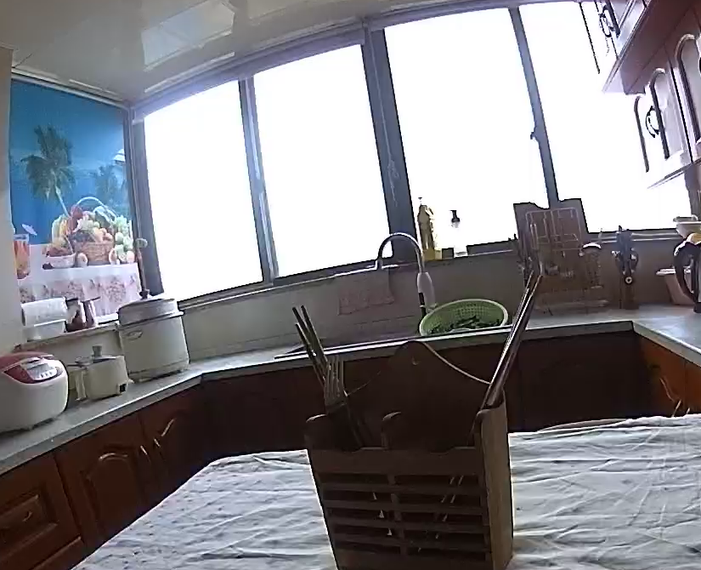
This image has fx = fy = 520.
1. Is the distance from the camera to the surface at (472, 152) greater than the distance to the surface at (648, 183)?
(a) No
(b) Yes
(b) Yes
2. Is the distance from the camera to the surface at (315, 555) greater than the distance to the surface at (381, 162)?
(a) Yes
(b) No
(b) No
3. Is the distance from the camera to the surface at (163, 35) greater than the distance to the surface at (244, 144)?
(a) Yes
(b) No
(b) No
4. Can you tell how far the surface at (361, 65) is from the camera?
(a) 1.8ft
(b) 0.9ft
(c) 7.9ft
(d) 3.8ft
(c) 7.9ft
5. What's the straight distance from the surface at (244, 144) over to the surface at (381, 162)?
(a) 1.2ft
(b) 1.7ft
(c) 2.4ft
(c) 2.4ft
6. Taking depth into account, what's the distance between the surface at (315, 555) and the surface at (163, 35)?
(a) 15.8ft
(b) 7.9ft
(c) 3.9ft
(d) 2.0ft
(b) 7.9ft
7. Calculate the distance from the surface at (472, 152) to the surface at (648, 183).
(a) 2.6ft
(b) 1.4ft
(a) 2.6ft
